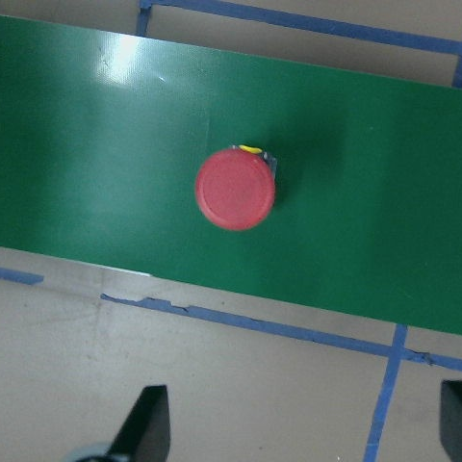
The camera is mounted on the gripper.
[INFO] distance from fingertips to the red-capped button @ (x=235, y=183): 95mm
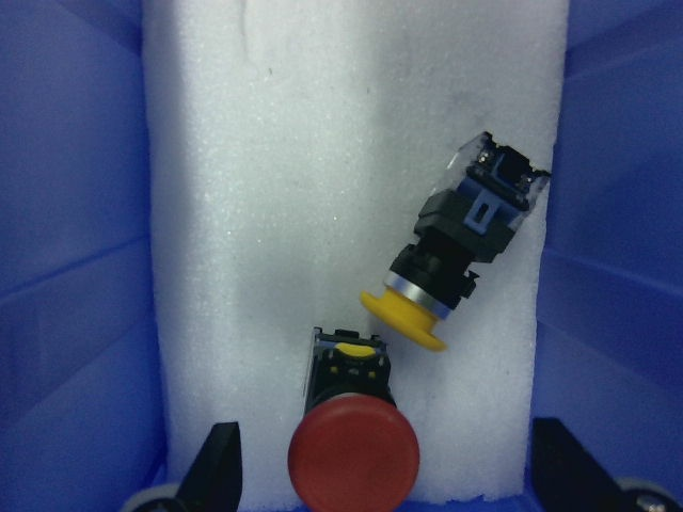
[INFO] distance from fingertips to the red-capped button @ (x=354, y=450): 22mm
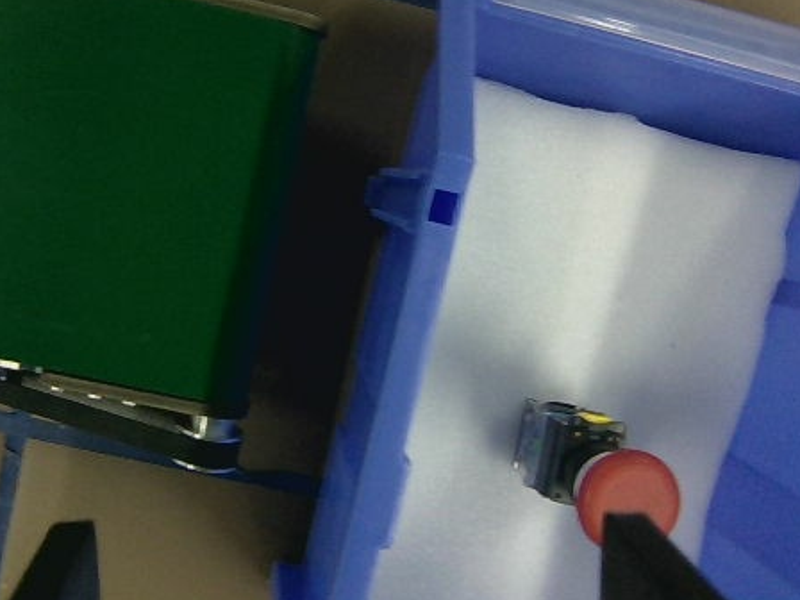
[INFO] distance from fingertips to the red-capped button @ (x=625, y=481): 184mm
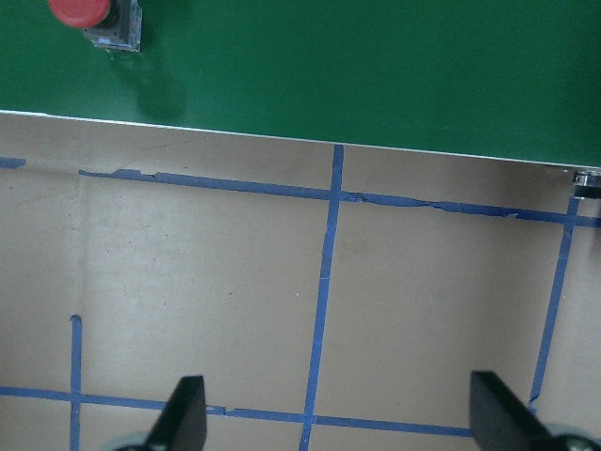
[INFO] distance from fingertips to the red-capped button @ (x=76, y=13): 267mm
